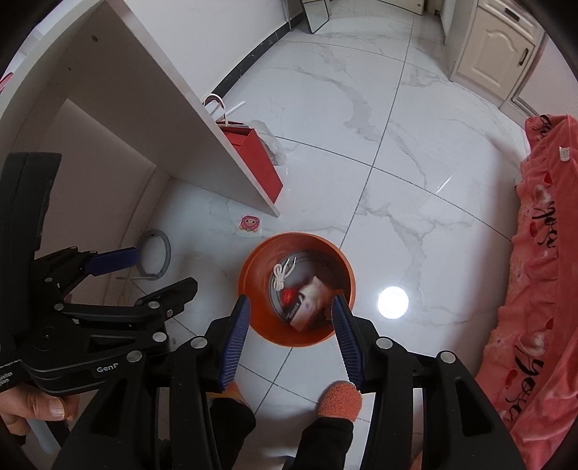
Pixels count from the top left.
* **the red paper bag at pixel (258, 163) to the surface at (123, 119) straight line:** 36.6 cm
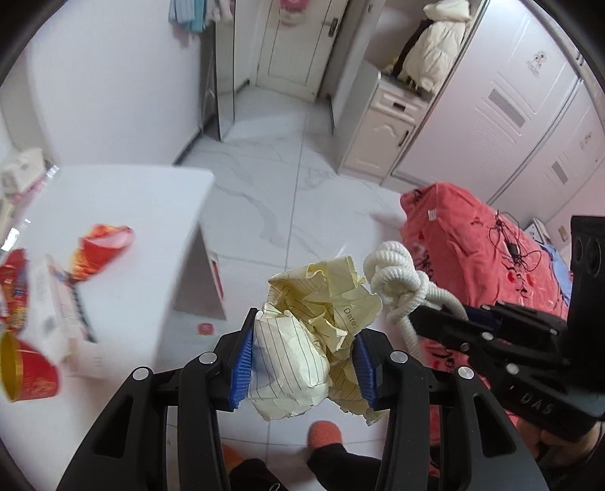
* **the red-covered bed at pixel (484, 245) to the white table at pixel (125, 211) straight line:** 102.8 cm
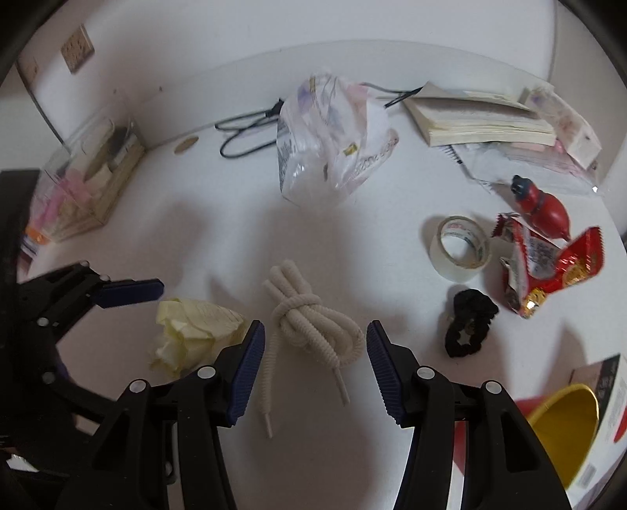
* **the paper at pixel (192, 330) to the tape roll at pixel (459, 247) straight line:** 19.5 cm
